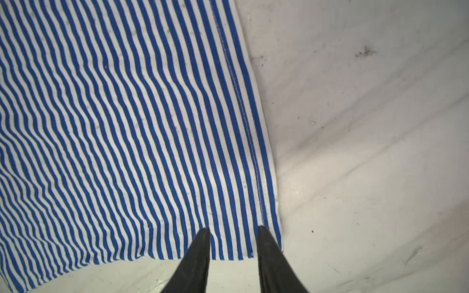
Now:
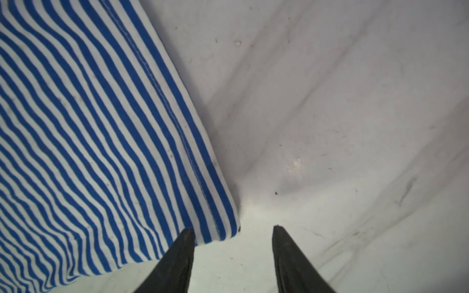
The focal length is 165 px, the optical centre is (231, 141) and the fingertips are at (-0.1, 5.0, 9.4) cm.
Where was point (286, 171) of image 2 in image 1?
[324, 217]
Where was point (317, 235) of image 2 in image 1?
[336, 271]
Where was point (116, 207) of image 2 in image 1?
[189, 211]
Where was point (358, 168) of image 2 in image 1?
[378, 229]
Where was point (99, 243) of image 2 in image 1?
[169, 235]
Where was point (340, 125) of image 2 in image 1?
[373, 195]
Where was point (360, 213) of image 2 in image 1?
[373, 262]
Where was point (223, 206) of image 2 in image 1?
[274, 232]
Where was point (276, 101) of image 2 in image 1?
[330, 166]
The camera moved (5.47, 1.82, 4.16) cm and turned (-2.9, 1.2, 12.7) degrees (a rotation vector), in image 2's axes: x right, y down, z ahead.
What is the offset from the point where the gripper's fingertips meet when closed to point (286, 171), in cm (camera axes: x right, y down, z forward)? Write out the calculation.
In image 1: (324, 217)
Lens distortion: small
With the camera's turn undone = (324, 217) rotated by (2.9, -1.2, -12.7) degrees = (331, 185)
Shift in x = 331 - 286 = 45 px
Pixels from centre = 331 - 231 = 100 px
Depth = (focal length × move right - pixels from centre × move ahead) / shift = (165 × 5.47 - 100 × 4.16) / 45 = (902.55 - 416) / 45 = 486.55 / 45 = 10.8 cm
Right of the camera ≈ 3.6 cm
Down from the camera ≈ 1.8 cm
From the fingertips = (right, down, depth) - fingertips = (3.6, 1.8, 10.8) - (-0.1, 5.0, 9.4) = (3.7, -3.2, 1.4) cm
Is that point where the fingertips would close? no
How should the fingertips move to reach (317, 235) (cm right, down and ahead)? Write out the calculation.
In image 1: (336, 271)
Lens distortion: small
With the camera's turn undone = (336, 271) rotated by (2.9, -1.2, -12.7) degrees = (352, 232)
Shift in x = 352 - 317 = 35 px
Pixels from centre = 352 - 231 = 121 px
Depth = (focal length × move right - pixels from centre × move ahead) / shift = (165 × 5.47 - 121 × 4.16) / 35 = (902.55 - 503.36) / 35 = 399.19 / 35 = 11.4 cm
Right of the camera ≈ 5.9 cm
Down from the camera ≈ 6.1 cm
From the fingertips = (right, down, depth) - fingertips = (5.9, 6.1, 11.4) - (-0.1, 5.0, 9.4) = (6.0, 1.1, 2.0) cm
Is that point where the fingertips would close? no
